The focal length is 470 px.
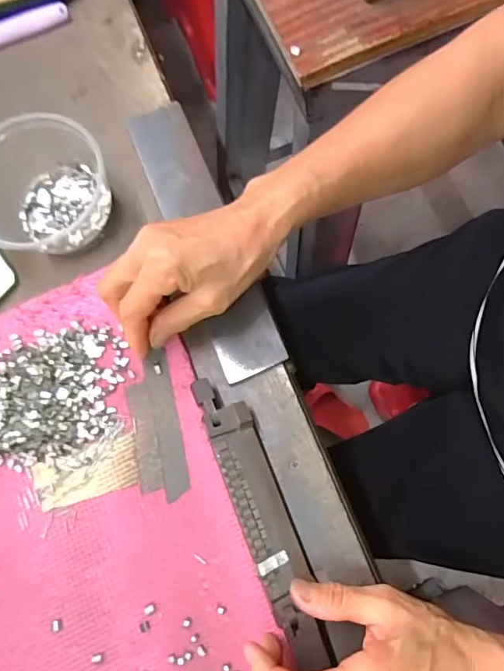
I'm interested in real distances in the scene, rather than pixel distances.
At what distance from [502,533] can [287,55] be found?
0.52 m

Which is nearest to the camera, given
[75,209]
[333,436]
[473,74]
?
[473,74]

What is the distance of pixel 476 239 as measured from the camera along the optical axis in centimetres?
45.9

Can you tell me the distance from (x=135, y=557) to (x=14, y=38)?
46.9 centimetres

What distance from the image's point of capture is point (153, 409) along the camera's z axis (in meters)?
0.36

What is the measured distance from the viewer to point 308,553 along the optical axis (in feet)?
1.04

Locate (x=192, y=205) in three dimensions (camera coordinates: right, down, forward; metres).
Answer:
(-0.043, -0.103, 0.404)

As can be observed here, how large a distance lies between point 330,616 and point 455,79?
14.05 inches

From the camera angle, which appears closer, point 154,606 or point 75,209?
point 154,606

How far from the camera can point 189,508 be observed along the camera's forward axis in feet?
1.09

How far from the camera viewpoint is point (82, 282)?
1.302ft

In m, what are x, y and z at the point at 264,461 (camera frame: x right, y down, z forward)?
(0.012, 0.092, 0.332)

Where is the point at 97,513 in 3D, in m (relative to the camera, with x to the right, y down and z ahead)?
(-0.105, 0.129, 0.347)

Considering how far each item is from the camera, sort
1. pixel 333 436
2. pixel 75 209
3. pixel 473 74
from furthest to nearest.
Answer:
1. pixel 333 436
2. pixel 75 209
3. pixel 473 74

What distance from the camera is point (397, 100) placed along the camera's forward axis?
1.051 feet

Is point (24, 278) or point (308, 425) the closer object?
point (308, 425)

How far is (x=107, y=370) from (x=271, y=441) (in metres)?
0.13

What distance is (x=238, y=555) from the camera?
0.32m

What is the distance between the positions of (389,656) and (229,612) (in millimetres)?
114

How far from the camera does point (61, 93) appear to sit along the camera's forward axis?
1.562 ft

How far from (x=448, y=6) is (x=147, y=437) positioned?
0.48 m

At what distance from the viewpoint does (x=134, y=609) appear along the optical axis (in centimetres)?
32.2

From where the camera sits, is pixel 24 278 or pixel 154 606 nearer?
pixel 154 606
